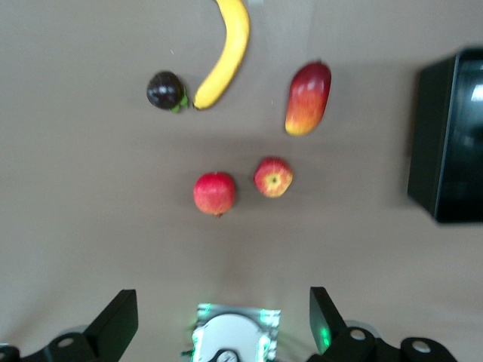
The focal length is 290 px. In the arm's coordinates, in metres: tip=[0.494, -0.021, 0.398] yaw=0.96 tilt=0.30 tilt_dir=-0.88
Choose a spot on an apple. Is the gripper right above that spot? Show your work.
Apple: at (274, 176)
Where the gripper would land: (255, 136)
Offset right in the image ≈ 0.034 m
Offset up in the image ≈ -0.059 m
Image right, in the arm's axes = (cos(yaw), sin(yaw)) = (cos(0.96), sin(0.96)) = (0.574, 0.819)
Image up, in the arm's axes = (-sin(yaw), cos(yaw)) = (-0.819, 0.574)
Move = offset right × image right + offset up × image up = 0.034 × (0.574, 0.819) + (-0.059) × (-0.819, 0.574) = (0.068, -0.006) m
Target = tip + move = (0.494, -0.021) + (0.068, -0.006) = (0.562, -0.027) m
Distance to move = √(0.068² + (-0.006)²) = 0.068 m
Lined up (within 0.02 m)? 0.068 ≥ 0.02, so no
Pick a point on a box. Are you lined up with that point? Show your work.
Box: at (430, 136)
Where the gripper would land: (255, 136)
Offset right in the image ≈ 0.269 m
Offset up in the image ≈ 0.017 m
Image right, in the arm's axes = (cos(yaw), sin(yaw)) = (cos(0.96), sin(0.96)) = (0.574, 0.819)
Image up, in the arm's axes = (-sin(yaw), cos(yaw)) = (-0.819, 0.574)
Move = offset right × image right + offset up × image up = 0.269 × (0.574, 0.819) + 0.017 × (-0.819, 0.574) = (0.140, 0.230) m
Target = tip + move = (0.494, -0.021) + (0.140, 0.230) = (0.634, 0.209) m
Distance to move = √(0.140² + 0.230²) = 0.269 m
Lined up (within 0.02 m)? 0.269 ≥ 0.02, so no
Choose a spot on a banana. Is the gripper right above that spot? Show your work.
Banana: at (226, 52)
Where the gripper would land: (255, 136)
Offset right in the image ≈ -0.043 m
Offset up in the image ≈ 0.140 m
Image right, in the arm's axes = (cos(yaw), sin(yaw)) = (cos(0.96), sin(0.96)) = (0.574, 0.819)
Image up, in the arm's axes = (-sin(yaw), cos(yaw)) = (-0.819, 0.574)
Move = offset right × image right + offset up × image up = -0.043 × (0.574, 0.819) + 0.140 × (-0.819, 0.574) = (-0.139, 0.045) m
Target = tip + move = (0.494, -0.021) + (-0.139, 0.045) = (0.355, 0.024) m
Distance to move = √((-0.139)² + 0.045²) = 0.146 m
Lined up (within 0.02 m)? 0.146 ≥ 0.02, so no
